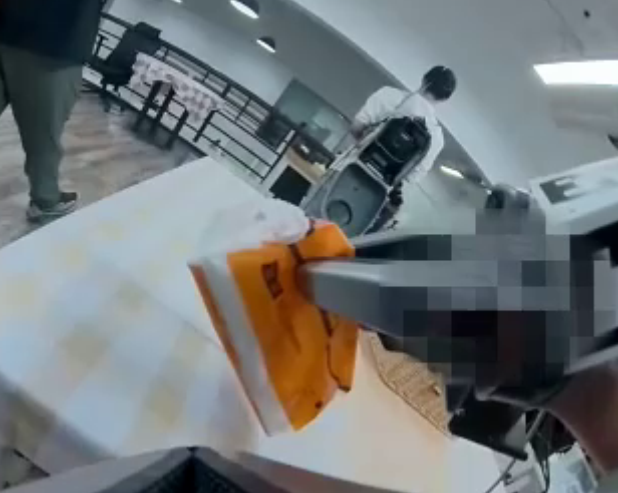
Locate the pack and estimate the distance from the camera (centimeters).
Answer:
[281, 323], 18.5 centimeters

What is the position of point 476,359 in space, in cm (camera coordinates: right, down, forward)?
(9.0, 5.4, 15.4)

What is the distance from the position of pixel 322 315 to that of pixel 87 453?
182 millimetres

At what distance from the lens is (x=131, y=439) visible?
5.69 inches

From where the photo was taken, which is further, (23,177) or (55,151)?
(23,177)

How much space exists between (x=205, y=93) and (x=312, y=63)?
209.8 cm

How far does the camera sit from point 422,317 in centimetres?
15.2

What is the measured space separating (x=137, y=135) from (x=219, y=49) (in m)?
2.068

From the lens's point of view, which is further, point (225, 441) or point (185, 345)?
point (185, 345)

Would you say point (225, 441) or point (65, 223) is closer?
point (225, 441)

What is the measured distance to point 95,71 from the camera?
2.790m

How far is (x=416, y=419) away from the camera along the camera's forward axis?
1.798 feet

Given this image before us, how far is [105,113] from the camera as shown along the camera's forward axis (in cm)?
266.5

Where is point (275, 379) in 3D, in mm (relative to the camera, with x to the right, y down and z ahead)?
(-19, 91, 194)

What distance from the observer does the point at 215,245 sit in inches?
6.37

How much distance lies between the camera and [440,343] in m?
0.156

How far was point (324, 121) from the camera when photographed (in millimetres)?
4414

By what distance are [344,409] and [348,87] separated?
4.608 meters
